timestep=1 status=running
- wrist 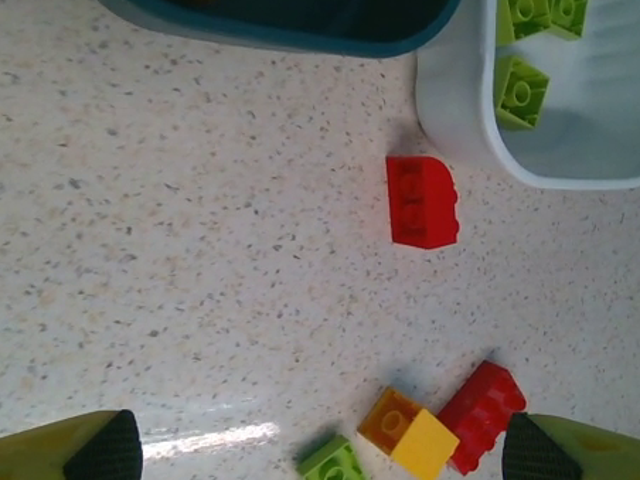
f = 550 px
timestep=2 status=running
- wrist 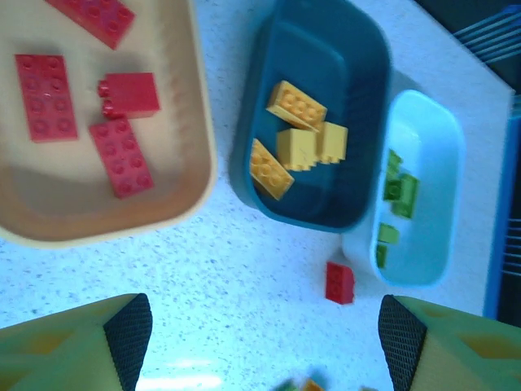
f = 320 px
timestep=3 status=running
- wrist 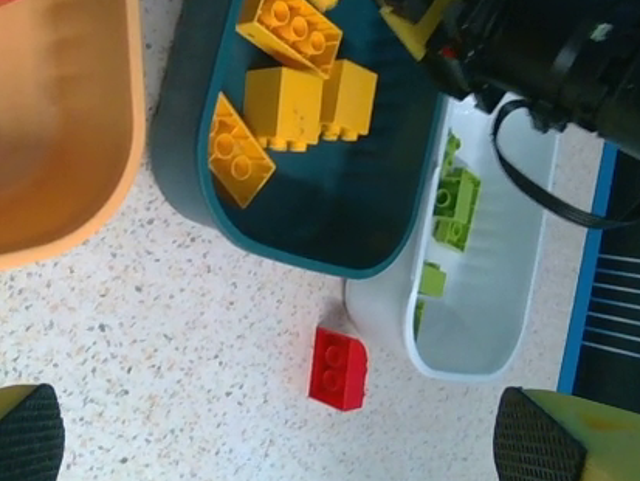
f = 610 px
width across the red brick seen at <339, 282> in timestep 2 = 3.9 cm
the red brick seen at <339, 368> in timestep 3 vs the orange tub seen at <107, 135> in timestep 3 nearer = the orange tub
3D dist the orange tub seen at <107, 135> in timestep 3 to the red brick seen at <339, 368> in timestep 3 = 23.1 cm
